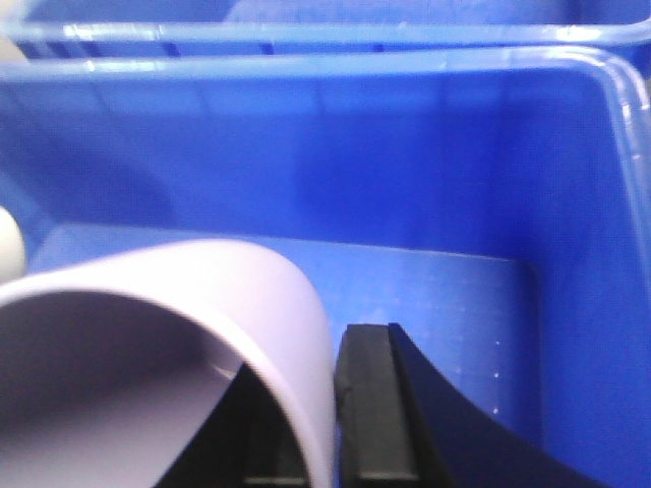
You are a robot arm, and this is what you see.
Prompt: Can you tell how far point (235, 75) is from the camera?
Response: Approximately 26.6 cm.

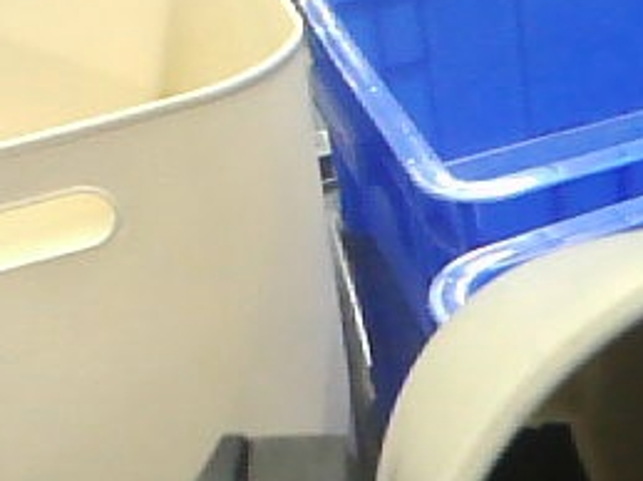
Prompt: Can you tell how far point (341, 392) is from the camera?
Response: Approximately 52.6 cm.

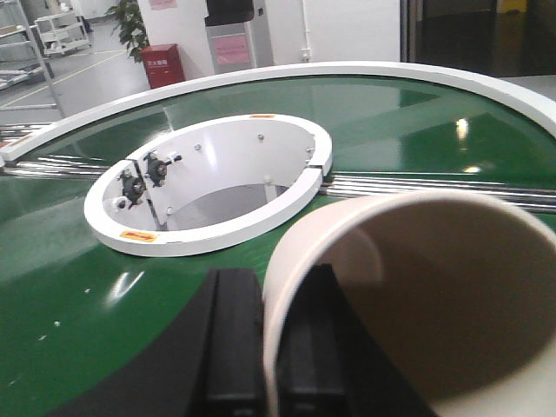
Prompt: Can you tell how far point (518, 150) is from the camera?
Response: Approximately 94.1 cm.

